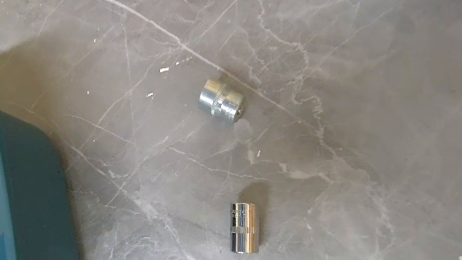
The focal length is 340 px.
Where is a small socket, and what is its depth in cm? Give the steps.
Position in the image: (219, 99)
Opposite edges: (201, 90), (242, 111)
Apparent span = √((242 - 201)² + (111 - 90)²) = 46 px
Physical span ≈ 2.5 cm
Distance = focal length × physical span / apparent span = 340 × 2.5 / 46 = 18.5 cm
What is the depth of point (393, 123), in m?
0.17
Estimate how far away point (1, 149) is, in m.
0.17
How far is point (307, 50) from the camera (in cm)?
19.2
